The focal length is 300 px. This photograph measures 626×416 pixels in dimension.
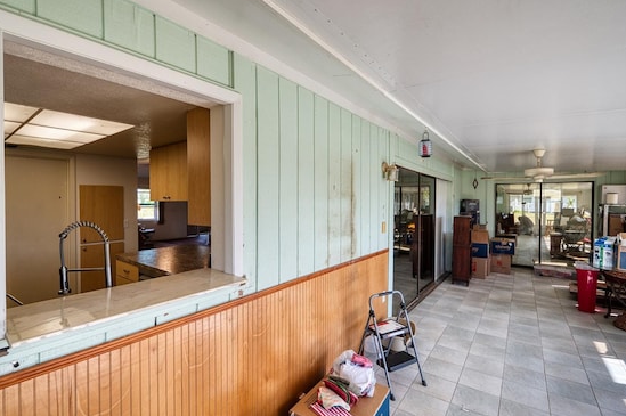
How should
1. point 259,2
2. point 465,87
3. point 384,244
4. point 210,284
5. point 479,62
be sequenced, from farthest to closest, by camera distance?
point 384,244 > point 465,87 > point 479,62 > point 210,284 > point 259,2

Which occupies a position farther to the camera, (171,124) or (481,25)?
(171,124)

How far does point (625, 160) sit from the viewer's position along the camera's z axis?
591 cm

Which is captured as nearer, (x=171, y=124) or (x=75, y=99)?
(x=75, y=99)

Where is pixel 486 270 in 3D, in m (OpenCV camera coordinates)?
(3.81, 1.38, 6.90)

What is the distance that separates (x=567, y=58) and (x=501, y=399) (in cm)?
262

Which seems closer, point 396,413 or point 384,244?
point 396,413

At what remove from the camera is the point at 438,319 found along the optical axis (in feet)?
14.5

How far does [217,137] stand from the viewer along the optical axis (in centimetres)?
174

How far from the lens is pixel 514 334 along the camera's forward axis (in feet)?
13.1

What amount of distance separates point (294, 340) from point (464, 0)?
7.22 ft

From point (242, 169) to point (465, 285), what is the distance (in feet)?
19.6

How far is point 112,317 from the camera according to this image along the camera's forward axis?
117 cm

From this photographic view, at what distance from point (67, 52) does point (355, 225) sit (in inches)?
96.8

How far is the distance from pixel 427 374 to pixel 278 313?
1860 millimetres

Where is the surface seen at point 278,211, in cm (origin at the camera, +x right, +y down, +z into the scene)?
(-24, 2, 201)

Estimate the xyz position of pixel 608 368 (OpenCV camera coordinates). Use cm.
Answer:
(293, 160, 320)

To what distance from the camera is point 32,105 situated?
2014 millimetres

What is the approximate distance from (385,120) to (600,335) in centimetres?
383

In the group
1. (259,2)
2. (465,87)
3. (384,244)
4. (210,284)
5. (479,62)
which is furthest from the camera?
(384,244)

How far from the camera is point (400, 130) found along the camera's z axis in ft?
12.5

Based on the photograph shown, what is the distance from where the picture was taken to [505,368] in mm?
3154

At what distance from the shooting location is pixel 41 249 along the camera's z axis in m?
3.92
